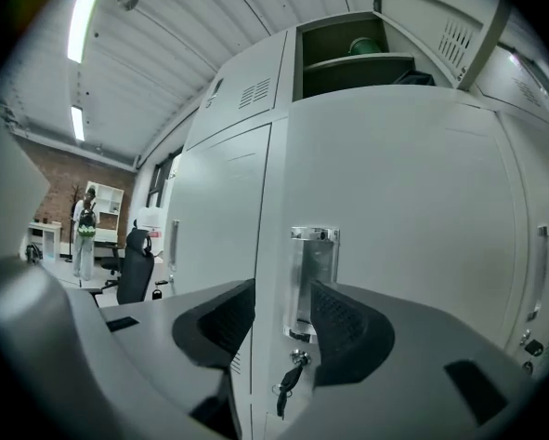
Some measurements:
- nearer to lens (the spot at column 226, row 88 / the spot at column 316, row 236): spot at column 316, row 236
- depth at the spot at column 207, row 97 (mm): 329
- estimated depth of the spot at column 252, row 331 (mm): 151
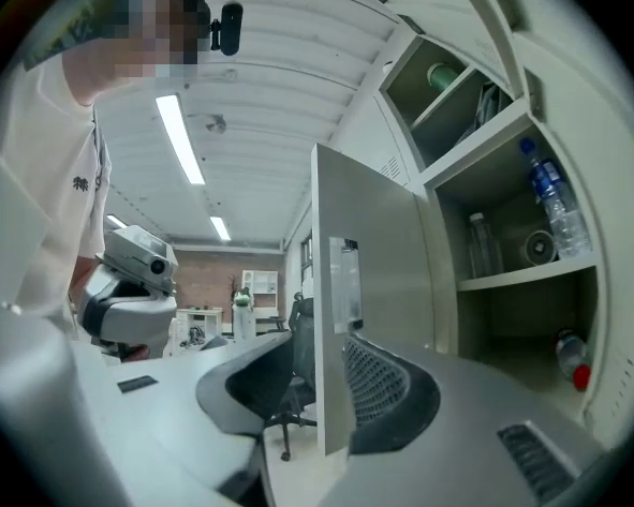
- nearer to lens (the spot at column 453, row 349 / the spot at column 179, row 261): spot at column 453, row 349
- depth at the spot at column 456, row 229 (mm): 318
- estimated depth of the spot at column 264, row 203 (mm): 3020
